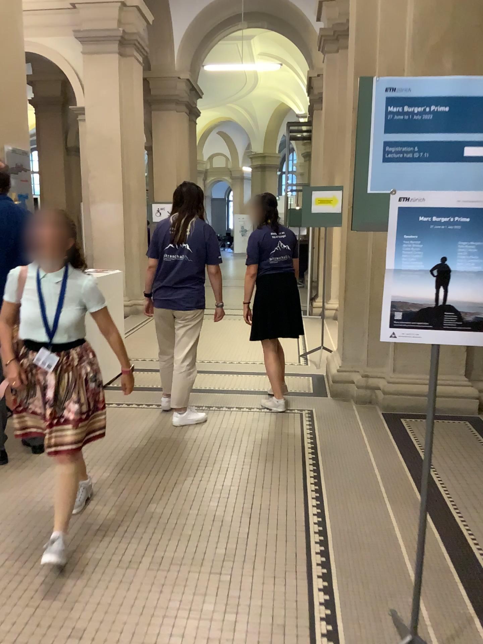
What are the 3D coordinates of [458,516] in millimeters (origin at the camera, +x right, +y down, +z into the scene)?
(1089, 1006, 2688)

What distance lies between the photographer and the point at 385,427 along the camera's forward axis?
12.4 feet

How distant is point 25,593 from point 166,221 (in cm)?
239

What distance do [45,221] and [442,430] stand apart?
293 centimetres

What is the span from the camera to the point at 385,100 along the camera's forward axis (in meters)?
1.45

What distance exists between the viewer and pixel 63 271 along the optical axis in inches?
93.0

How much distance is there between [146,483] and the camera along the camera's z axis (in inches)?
117

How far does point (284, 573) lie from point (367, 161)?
1675 millimetres

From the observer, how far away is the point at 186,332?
12.5 ft

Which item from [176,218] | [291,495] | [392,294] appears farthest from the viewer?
[176,218]

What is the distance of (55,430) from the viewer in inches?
94.2

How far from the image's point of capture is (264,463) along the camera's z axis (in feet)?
10.6

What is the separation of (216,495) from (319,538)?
622mm

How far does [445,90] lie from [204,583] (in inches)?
76.8

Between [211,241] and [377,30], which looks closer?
[211,241]

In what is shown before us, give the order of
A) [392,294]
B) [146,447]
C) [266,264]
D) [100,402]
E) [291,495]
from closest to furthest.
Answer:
[392,294]
[100,402]
[291,495]
[146,447]
[266,264]

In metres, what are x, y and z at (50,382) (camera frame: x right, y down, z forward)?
(-0.83, 0.29, 2.34)

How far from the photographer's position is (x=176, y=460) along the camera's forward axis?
3.28 m

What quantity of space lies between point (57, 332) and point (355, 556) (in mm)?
1620

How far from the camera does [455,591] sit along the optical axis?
2.13m

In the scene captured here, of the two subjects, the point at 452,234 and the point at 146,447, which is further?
the point at 146,447

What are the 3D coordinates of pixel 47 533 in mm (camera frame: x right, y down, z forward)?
(-894, 1013, 2488)

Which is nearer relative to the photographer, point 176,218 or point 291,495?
point 291,495
